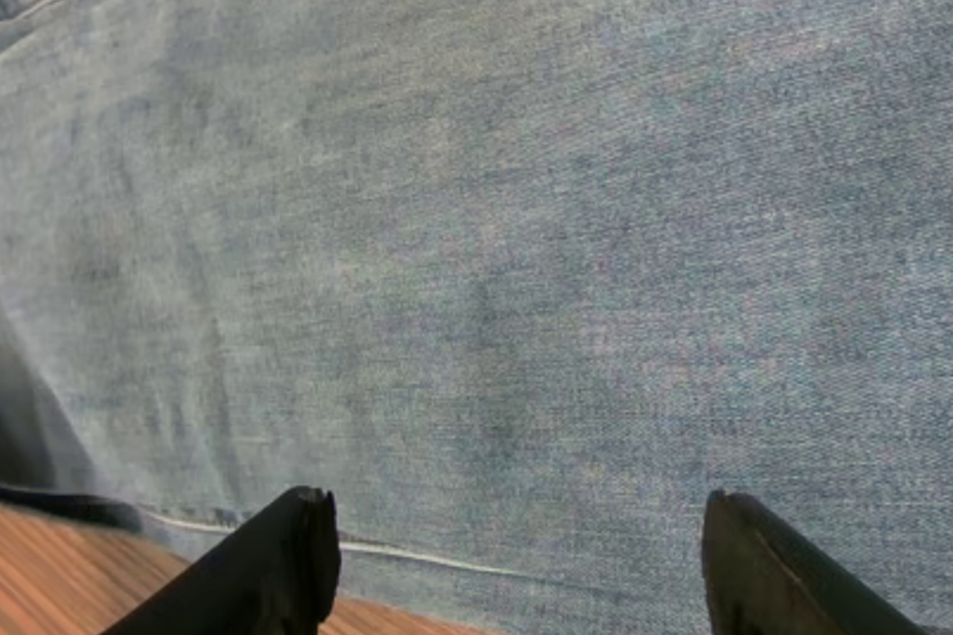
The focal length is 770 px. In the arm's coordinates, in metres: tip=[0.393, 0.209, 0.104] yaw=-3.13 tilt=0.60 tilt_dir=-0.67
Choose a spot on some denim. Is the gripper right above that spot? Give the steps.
Denim: at (522, 178)
Where the gripper would land: (714, 370)
Offset right in the picture ≈ -0.051 m
Offset up in the picture ≈ 0.045 m
Picture right, in the arm's axes = (cos(yaw), sin(yaw)) = (cos(-3.13), sin(-3.13)) = (-1.000, -0.012)
Picture up, in the arm's axes = (-sin(yaw), cos(yaw)) = (0.012, -1.000)
Move = offset right × picture right + offset up × picture up = -0.051 × (-1.000, -0.012) + 0.045 × (0.012, -1.000) = (0.052, -0.044) m
Target = tip + move = (0.393, 0.209) + (0.052, -0.044) = (0.445, 0.165) m
Length of the move = √(0.052² + (-0.044)²) = 0.068 m
Lined up (within 0.02 m)? 0.068 ≥ 0.02, so no
